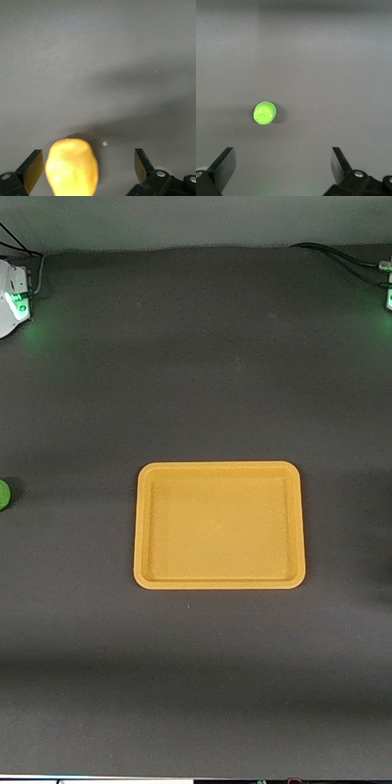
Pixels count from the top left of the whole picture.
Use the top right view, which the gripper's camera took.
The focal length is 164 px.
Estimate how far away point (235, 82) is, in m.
0.568
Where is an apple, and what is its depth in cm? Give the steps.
Pixel: (265, 113)
Edges: (265, 101), (265, 124)
Apparent span = 124 - 101 = 23 px
True span ≈ 7.6 cm
Depth = focal length · true span / apparent span = 164 · 7.6 / 23 = 54.2 cm
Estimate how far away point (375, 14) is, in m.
0.518
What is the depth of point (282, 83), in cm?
56.6
